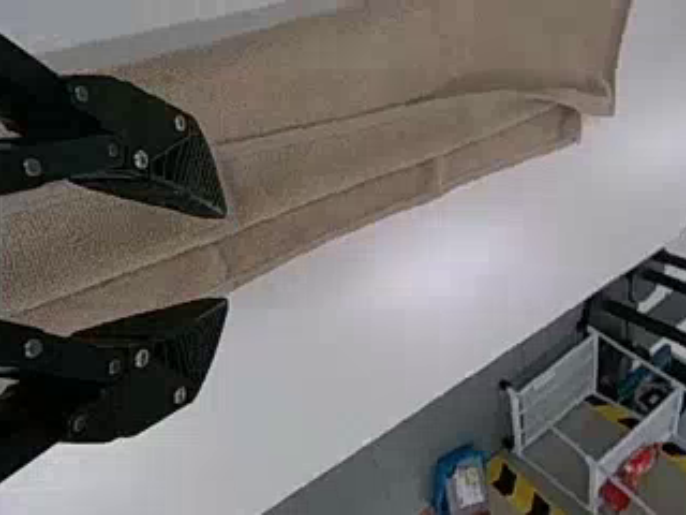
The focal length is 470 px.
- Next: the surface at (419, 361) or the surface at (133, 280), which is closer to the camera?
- The surface at (133, 280).
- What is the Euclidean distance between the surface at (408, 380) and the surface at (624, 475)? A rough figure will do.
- Approx. 1722 mm.
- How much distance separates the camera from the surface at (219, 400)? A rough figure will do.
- Approx. 375 mm.
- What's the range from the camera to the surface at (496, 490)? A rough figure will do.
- Approx. 2045 mm.
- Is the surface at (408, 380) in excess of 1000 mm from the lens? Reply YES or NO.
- NO.
